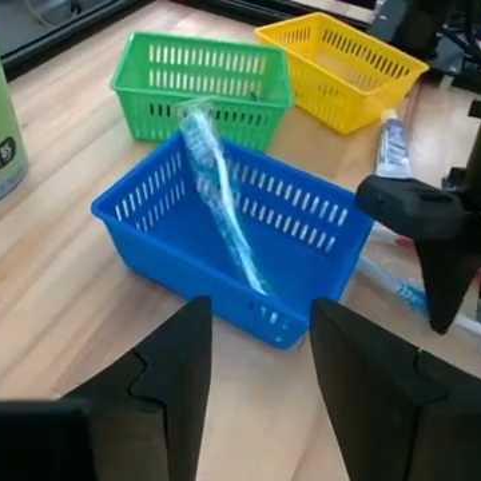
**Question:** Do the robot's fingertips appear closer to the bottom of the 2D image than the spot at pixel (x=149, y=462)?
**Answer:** no

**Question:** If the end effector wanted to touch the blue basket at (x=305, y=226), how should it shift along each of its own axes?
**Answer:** right by 4.9 centimetres, down by 4.1 centimetres, forward by 20.7 centimetres

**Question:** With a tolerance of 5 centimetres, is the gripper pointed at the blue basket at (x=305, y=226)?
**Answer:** no

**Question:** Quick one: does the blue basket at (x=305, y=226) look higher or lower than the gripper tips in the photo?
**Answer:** higher

